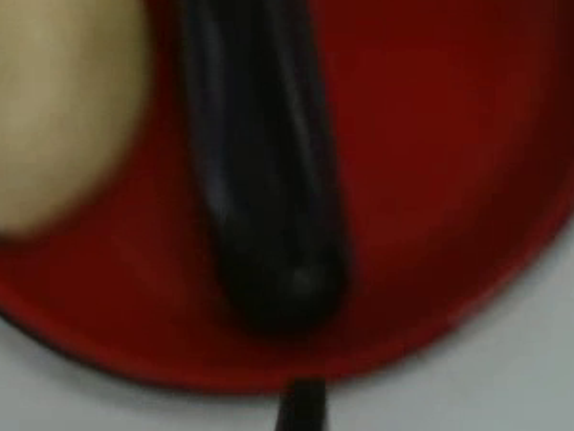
Estimate the real-world distance between the spot at (567, 12) and the spot at (328, 276).
[a] 103 millimeters [b] 50 millimeters
a
How far is the spot at (375, 244) from where the picture was taken?
[a] 1371 millimeters [b] 176 millimeters [c] 691 millimeters [d] 348 millimeters
d
Please tell me the depth of the spot at (307, 90) as seen from the camera.
[a] 327 millimeters [b] 152 millimeters [c] 703 millimeters [d] 71 millimeters
a
How far away from the viewer does the spot at (219, 397) sit?
[a] 548 millimeters [b] 241 millimeters [c] 363 millimeters
c
What depth does the camera see the spot at (163, 165) at?
[a] 366 millimeters [b] 604 millimeters [c] 221 millimeters [d] 134 millimeters
a
Give me the depth of the spot at (362, 90).
[a] 575 millimeters [b] 349 millimeters [c] 212 millimeters
b
distance camera the spot at (567, 12)
[a] 1441 millimeters [b] 330 millimeters [c] 690 millimeters [d] 3008 millimeters
b
